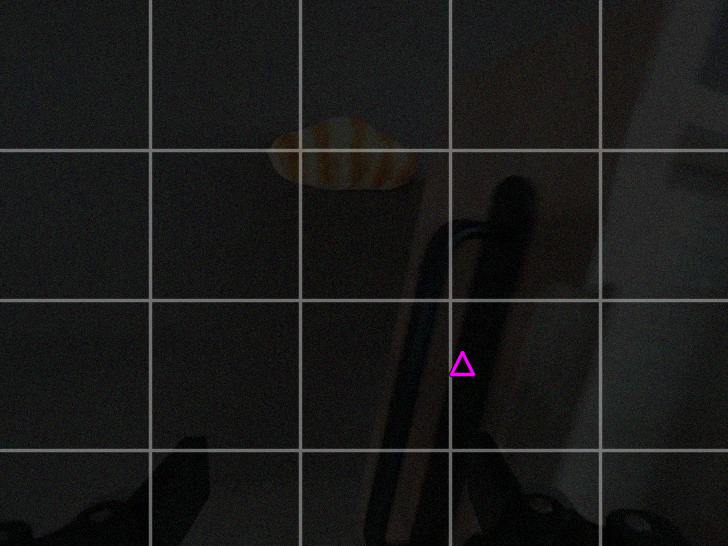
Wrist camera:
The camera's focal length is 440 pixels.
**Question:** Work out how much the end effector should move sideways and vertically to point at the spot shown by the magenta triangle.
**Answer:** right 54 millimetres, then up 10 millimetres

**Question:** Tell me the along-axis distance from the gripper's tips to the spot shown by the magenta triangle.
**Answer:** 33 millimetres

